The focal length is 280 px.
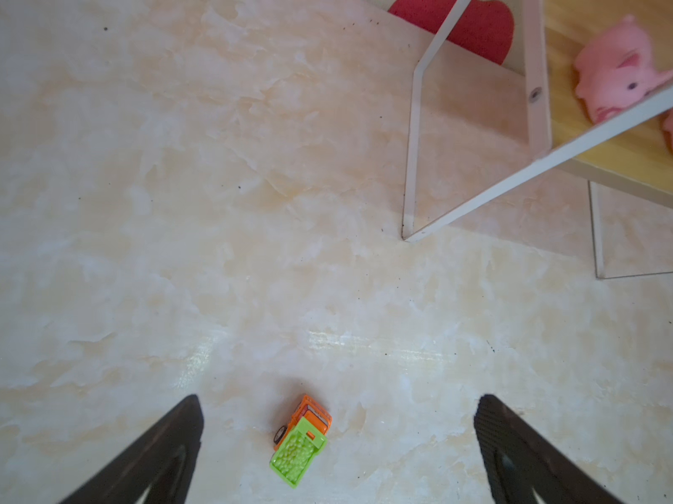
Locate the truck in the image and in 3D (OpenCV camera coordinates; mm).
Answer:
[301,440], at (-26, 130, 212)

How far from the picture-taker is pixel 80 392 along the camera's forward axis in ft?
0.674

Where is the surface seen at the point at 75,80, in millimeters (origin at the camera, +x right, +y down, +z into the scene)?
(-220, -136, 240)

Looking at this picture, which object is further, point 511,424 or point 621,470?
point 621,470

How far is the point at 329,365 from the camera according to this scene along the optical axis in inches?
10.02

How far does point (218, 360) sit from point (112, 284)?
98mm

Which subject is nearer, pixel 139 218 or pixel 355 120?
pixel 139 218

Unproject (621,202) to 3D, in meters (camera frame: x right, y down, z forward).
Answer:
(0.415, -0.068, 0.404)

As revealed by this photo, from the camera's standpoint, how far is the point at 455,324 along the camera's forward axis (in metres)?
0.296

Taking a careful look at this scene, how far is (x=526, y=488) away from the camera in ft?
0.243

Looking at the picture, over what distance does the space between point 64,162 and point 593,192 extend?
0.600 m

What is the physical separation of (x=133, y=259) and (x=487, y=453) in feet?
0.842

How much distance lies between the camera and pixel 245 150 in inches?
10.57

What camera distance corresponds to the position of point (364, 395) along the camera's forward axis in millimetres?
258

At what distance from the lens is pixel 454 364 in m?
0.288

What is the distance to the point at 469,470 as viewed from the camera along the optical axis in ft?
0.893

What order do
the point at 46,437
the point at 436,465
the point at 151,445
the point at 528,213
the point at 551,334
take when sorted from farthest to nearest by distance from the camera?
the point at 528,213, the point at 551,334, the point at 436,465, the point at 46,437, the point at 151,445

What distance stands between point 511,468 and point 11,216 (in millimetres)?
328
